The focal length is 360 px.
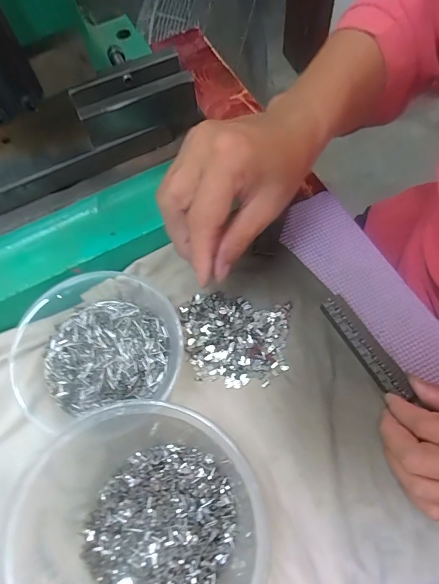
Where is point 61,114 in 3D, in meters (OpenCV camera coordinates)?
(-0.119, -0.129, 0.303)

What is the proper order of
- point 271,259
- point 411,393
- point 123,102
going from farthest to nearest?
point 271,259
point 123,102
point 411,393

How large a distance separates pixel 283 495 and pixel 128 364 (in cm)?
14.7

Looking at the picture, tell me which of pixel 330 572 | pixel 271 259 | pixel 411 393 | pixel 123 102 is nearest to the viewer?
pixel 330 572

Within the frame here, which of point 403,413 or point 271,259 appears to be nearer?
point 403,413

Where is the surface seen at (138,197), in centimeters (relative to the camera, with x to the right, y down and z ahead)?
(-6.4, -7.1, 30.8)

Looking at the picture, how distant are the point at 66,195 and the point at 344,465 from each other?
0.297 metres

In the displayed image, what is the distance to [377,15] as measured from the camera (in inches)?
11.67

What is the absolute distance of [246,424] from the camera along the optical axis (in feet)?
0.849

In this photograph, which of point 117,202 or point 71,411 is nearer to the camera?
point 71,411

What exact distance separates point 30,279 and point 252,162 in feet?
0.612

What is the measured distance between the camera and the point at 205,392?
27.3 cm

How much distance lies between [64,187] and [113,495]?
0.240 meters

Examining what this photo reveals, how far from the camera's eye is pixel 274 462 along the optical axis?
246 millimetres

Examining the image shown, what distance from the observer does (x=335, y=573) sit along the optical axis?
8.05 inches

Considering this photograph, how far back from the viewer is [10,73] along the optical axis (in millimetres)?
260

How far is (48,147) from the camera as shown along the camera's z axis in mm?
299

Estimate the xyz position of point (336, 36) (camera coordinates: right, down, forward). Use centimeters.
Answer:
(9.0, -18.8, 30.2)

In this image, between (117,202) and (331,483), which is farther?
(117,202)

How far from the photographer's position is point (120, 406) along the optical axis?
0.828 ft

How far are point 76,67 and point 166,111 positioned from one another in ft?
0.211

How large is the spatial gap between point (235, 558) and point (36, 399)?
194 mm

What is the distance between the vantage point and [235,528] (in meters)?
0.222
